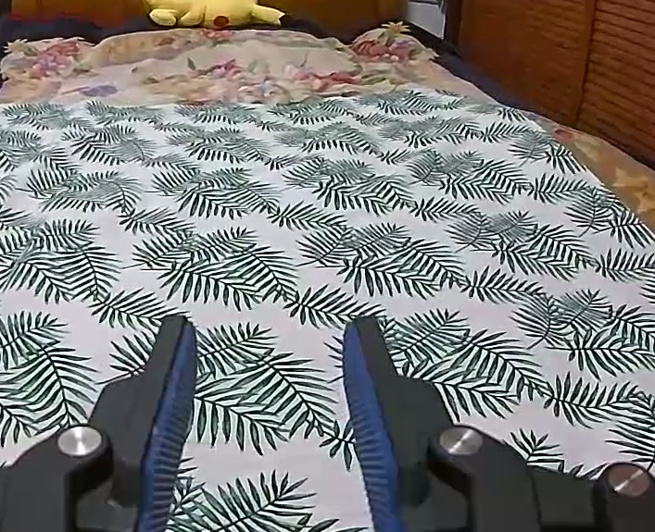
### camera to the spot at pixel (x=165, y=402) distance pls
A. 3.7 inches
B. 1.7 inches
A. 3.7 inches

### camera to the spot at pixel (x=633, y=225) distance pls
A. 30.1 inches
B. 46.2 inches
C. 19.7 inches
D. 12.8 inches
A. 30.1 inches

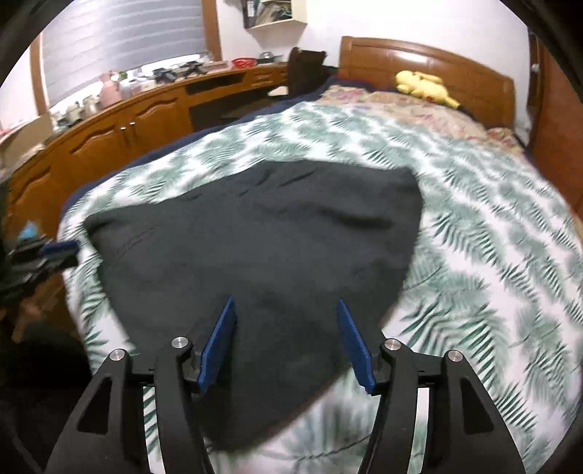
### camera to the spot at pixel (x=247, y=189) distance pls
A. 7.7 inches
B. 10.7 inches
B. 10.7 inches

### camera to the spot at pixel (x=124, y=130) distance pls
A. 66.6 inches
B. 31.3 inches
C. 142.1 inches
B. 31.3 inches

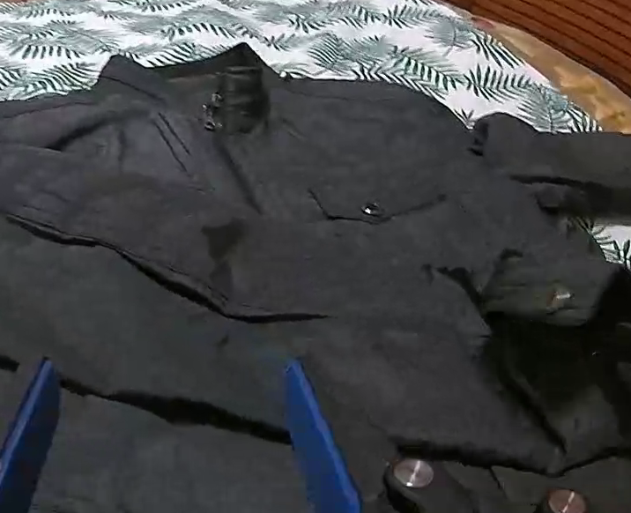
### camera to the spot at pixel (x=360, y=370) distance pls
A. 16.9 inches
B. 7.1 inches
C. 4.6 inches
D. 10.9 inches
D. 10.9 inches

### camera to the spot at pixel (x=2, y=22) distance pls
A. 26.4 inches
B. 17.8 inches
A. 26.4 inches

